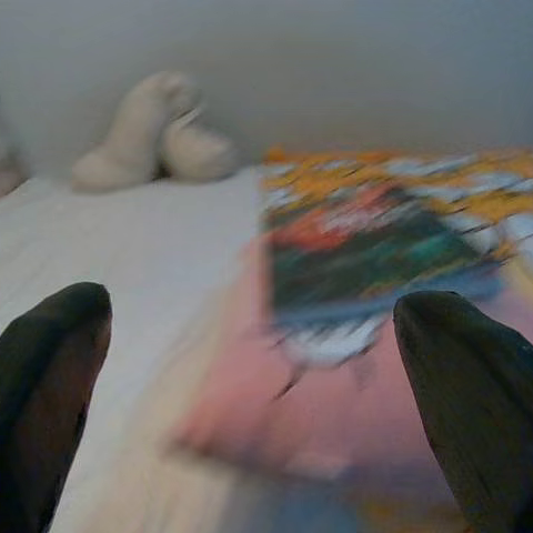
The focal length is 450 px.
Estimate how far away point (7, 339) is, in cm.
7.3
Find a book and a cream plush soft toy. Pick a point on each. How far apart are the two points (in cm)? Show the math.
Book: at (351, 249), depth ≈ 33.0 cm
Cream plush soft toy: at (166, 97), depth ≈ 118.3 cm
Offset in the image plane ≈ 49.1 cm
Depth offset = 118.3 − 33.0 = 85.3 cm
Distance = √(offset in the image plane² + depth offset²) = √(49.1² + 85.3²) = 98.4 cm
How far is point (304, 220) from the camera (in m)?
0.41
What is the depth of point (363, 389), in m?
0.24
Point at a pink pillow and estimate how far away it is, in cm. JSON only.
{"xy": [345, 424], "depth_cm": 22.9}
